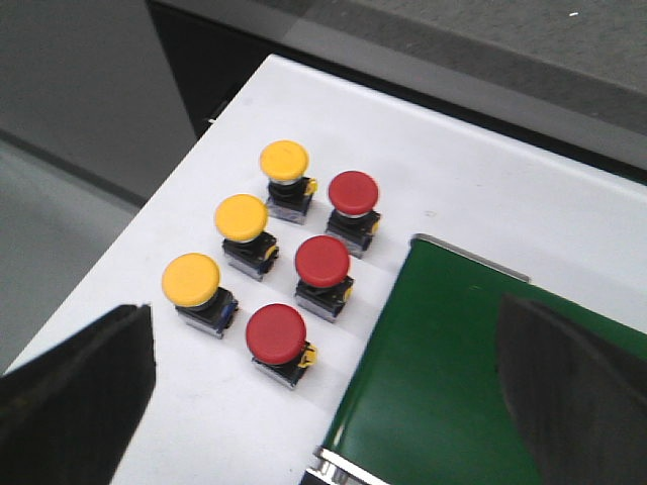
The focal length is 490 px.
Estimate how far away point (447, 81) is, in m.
0.470
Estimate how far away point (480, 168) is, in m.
0.461
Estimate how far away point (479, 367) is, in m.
0.299
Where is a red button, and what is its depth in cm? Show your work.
Pixel: (275, 333)
Endpoints: (275, 304), (275, 364)
Size in pixels = 364 - 304 = 60 px
Actual size ~ 3.6 cm
Depth = focal length * actual size / size in pixels = 490 * 3.6 / 60 = 29.4 cm
